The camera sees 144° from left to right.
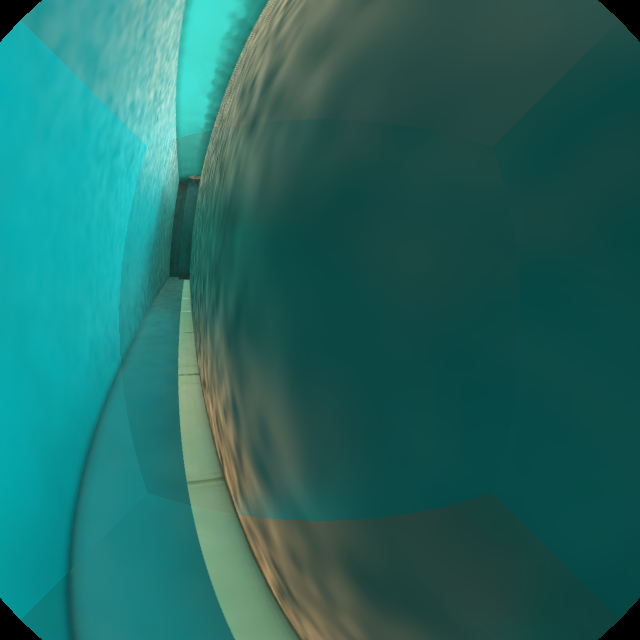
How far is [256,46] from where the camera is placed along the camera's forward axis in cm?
36.3

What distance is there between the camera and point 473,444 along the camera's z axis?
4.5 cm

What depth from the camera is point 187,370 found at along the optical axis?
1030 mm

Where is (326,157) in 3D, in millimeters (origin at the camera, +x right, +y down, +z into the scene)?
(3, -71, 97)

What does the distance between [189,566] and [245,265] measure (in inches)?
21.08

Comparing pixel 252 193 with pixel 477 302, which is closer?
pixel 477 302

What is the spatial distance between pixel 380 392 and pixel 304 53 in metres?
0.232

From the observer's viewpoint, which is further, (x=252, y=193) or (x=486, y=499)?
(x=252, y=193)

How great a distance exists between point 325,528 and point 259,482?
135mm

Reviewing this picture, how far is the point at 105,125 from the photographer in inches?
16.11

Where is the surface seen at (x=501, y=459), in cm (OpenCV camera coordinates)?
(3.8, 2.9, 3.8)

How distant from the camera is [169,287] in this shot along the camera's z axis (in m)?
3.065

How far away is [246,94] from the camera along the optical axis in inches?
12.82

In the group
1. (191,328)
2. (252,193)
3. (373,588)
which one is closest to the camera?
(373,588)

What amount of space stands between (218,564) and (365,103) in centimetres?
61.7

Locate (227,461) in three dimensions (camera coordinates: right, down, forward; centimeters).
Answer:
(-18.1, 27.7, 42.4)

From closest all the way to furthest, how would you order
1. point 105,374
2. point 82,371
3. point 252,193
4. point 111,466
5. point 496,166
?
1. point 496,166
2. point 252,193
3. point 111,466
4. point 82,371
5. point 105,374

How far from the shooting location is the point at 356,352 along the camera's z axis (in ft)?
0.273

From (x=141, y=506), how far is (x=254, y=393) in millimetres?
519

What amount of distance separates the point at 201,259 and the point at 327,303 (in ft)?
2.916

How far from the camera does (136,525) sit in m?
0.308

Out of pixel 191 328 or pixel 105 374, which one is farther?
pixel 191 328

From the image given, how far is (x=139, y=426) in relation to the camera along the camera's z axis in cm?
61.0
